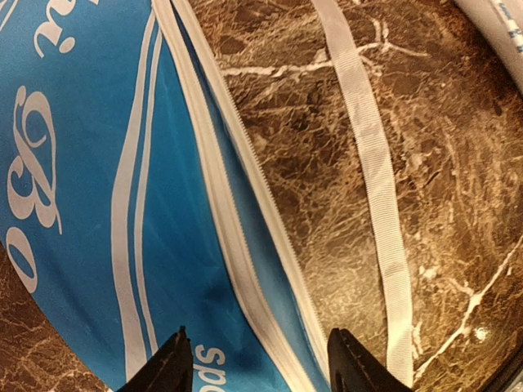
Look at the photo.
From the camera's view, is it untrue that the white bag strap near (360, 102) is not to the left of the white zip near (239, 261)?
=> no
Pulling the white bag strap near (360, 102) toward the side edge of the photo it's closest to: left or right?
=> right
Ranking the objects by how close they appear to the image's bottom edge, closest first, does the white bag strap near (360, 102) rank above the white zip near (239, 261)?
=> no
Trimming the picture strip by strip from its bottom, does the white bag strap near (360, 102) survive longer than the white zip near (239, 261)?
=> yes
